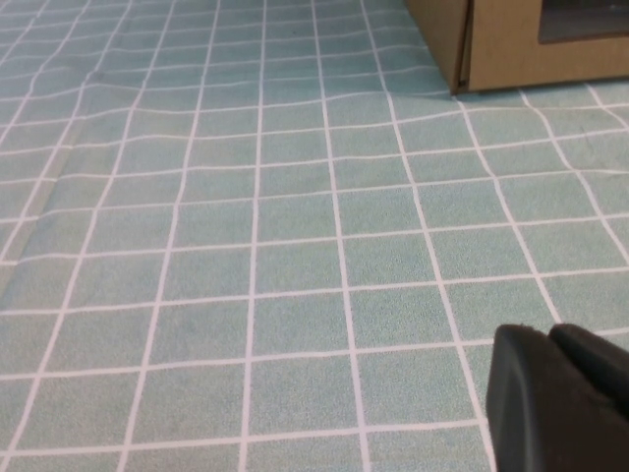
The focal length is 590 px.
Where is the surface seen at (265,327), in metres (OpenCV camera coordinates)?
(-0.020, 0.040, 0.283)

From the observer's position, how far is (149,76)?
48.8 cm

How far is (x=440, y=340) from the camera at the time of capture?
0.27 m

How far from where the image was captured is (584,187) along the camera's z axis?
0.34 meters

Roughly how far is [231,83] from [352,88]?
96mm

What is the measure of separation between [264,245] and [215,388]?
93mm

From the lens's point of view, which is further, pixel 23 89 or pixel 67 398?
pixel 23 89

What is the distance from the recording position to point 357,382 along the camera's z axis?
257mm

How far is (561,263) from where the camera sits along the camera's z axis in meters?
0.30

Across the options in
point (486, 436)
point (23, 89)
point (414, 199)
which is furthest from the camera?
point (23, 89)

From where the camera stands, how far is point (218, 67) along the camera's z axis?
49.3 centimetres

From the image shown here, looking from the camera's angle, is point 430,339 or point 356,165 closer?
point 430,339

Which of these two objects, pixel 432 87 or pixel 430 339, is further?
pixel 432 87

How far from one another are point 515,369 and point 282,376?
0.567 feet

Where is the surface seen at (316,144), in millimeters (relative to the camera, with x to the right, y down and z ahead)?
(6, -67, 398)

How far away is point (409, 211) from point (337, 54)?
212mm

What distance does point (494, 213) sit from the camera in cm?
33.4

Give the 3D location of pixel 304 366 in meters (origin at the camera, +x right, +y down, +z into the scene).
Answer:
(-0.002, 0.054, 0.265)

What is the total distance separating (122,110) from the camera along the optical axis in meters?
0.45

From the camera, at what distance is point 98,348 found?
28.0 centimetres

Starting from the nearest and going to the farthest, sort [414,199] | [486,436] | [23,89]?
[486,436], [414,199], [23,89]

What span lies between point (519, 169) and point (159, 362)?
0.776 feet

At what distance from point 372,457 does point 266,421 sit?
0.149 ft
